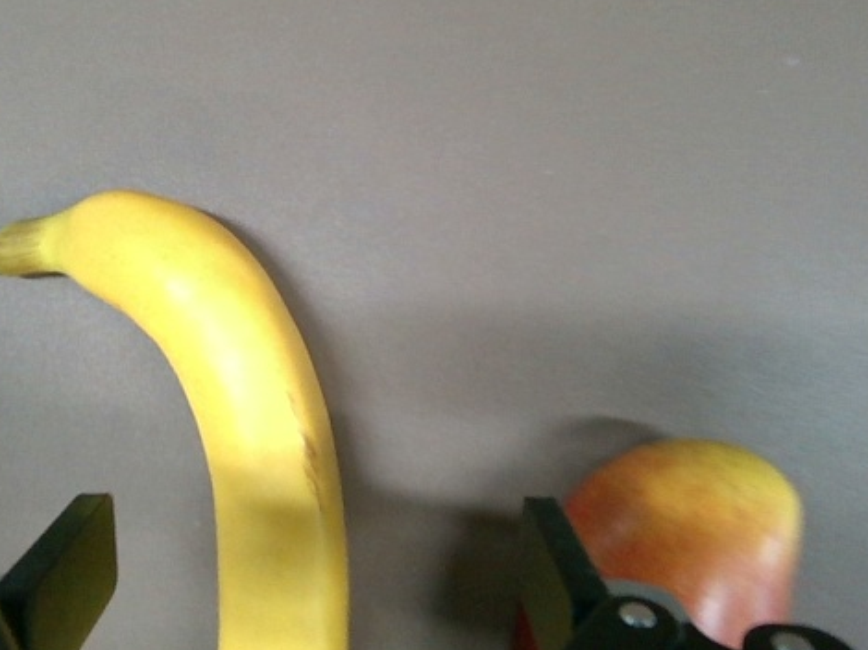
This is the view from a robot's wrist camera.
In the picture, do the jaws of the gripper sit to the left or to the right of the long yellow banana at x=154, y=255? right
Which way must the long yellow banana at x=154, y=255 move to reach the apple at x=691, y=517, left or right? right
which way vertically in the image should the gripper go to back away from the long yellow banana at x=154, y=255, down or up? down
